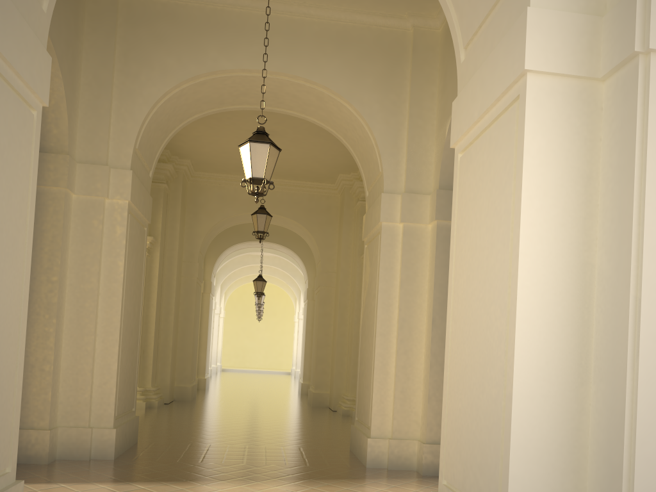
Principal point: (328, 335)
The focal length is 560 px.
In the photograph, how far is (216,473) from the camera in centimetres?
716

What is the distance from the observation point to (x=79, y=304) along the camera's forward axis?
7592 mm

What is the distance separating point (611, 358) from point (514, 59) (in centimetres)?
214

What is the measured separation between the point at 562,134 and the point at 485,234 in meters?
0.87

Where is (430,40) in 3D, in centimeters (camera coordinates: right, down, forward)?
(151, -435, 828)

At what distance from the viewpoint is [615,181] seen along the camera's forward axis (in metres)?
3.63

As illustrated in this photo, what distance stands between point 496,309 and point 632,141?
52.8 inches

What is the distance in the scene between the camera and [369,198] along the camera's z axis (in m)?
9.27

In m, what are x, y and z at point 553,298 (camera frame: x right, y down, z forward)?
(1.50, -0.25, 3.74)

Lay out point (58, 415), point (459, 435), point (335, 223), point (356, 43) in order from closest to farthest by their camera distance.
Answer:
point (459, 435) → point (58, 415) → point (356, 43) → point (335, 223)

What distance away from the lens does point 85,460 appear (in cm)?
749

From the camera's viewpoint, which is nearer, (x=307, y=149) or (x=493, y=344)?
(x=493, y=344)

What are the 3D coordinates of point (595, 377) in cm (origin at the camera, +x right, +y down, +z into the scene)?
(177, 28, 372)

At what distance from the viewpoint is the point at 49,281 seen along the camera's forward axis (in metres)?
7.26

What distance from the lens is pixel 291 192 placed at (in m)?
16.6

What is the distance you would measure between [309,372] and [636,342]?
1790 cm

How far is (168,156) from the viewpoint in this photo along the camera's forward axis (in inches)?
577

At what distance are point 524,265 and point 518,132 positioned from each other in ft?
3.06

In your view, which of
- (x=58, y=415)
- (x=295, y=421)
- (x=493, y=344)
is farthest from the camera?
(x=295, y=421)

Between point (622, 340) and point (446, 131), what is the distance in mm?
5133

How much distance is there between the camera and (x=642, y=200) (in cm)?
343

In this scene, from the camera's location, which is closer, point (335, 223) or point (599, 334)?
point (599, 334)
